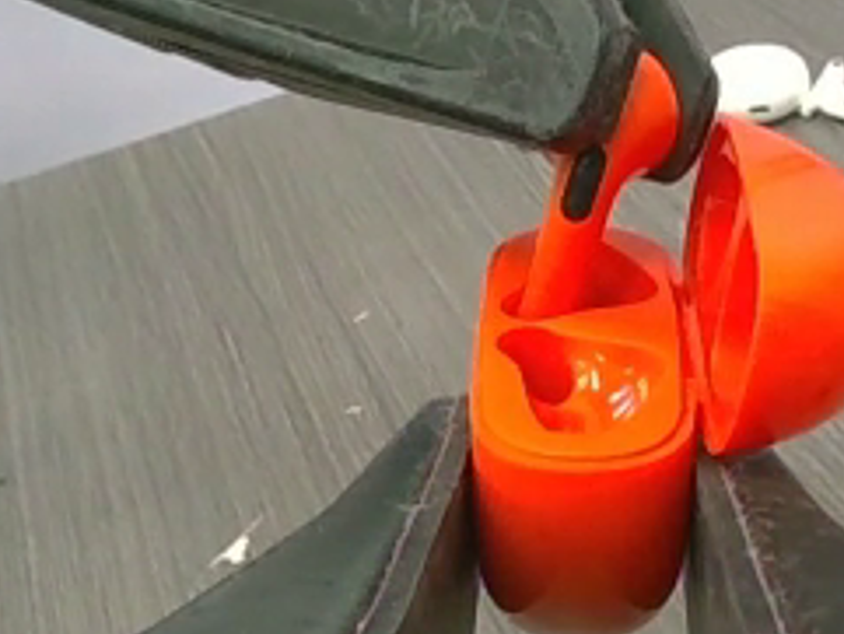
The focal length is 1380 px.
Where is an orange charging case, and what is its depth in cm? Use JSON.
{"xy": [625, 359], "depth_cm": 13.1}
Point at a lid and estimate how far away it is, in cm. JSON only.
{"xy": [786, 253], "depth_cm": 11.9}
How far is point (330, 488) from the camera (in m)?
0.451
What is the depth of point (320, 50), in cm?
14.0
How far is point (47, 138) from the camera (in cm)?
73.6
